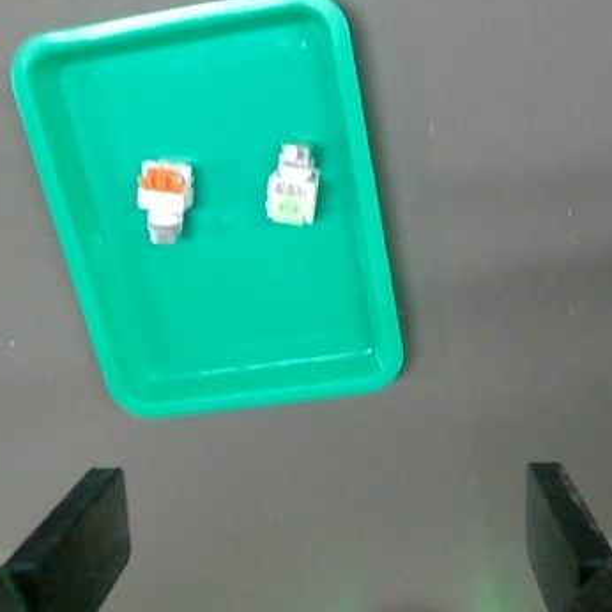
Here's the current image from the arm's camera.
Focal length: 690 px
Would the gripper have to move left or right to meet the tray located at 246,299?
left

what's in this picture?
two small white connector-like parts, one with an orange patch and one with a pale green patch, sit in a green tray on a grey surface, with dark gripper fingers at the bottom corners.

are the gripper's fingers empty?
yes, there's nothing held between them.

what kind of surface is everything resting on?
it's a plain grey surface.

